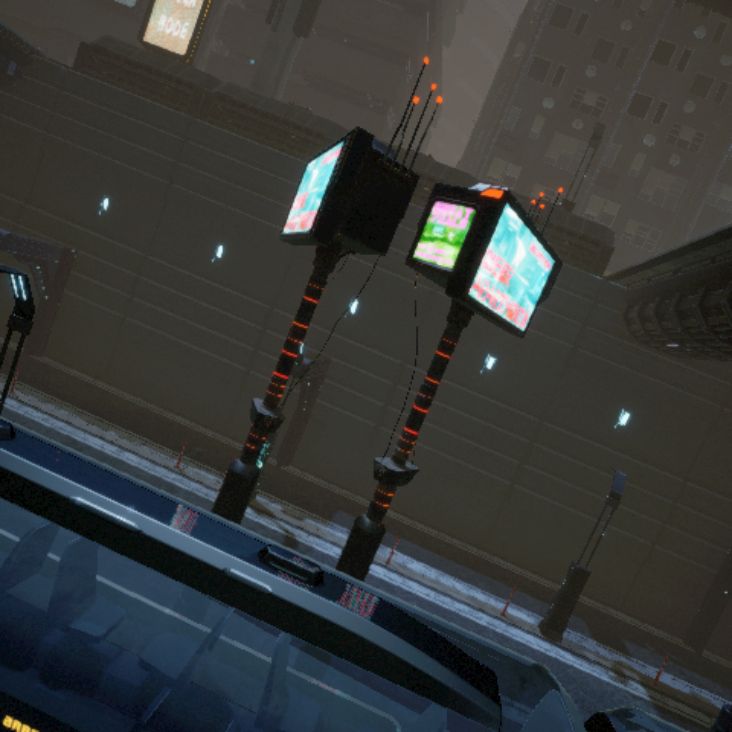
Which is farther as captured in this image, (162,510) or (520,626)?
(520,626)

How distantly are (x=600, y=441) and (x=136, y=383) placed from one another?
19.9 metres

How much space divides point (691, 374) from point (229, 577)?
20.0 metres

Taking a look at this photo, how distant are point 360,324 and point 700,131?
80.1 ft

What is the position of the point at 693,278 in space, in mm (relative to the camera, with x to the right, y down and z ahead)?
(9050, -2394, 13144)

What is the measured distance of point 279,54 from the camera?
2366 cm

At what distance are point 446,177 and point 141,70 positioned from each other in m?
13.8

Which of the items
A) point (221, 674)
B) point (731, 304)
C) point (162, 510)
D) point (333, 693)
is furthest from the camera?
point (731, 304)

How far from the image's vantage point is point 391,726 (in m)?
4.76

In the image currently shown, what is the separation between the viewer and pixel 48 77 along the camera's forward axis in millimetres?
21783

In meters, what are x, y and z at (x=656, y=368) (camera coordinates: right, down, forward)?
(11.27, 0.12, 18.38)

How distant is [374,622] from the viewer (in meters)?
3.48

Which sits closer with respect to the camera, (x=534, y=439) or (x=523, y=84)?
(x=534, y=439)

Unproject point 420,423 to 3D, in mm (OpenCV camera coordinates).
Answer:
(915, 964, 8017)

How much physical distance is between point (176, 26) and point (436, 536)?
1485 inches

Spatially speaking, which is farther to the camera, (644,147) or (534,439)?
(644,147)

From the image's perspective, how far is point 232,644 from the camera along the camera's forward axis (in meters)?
5.00

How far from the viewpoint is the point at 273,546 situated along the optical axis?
12.4ft

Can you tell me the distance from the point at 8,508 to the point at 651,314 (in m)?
18.4

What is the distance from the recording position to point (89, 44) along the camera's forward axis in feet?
71.8

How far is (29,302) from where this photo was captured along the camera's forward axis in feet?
28.2

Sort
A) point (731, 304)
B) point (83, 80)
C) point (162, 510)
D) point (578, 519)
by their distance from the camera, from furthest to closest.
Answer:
1. point (83, 80)
2. point (578, 519)
3. point (731, 304)
4. point (162, 510)

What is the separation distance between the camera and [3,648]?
453cm
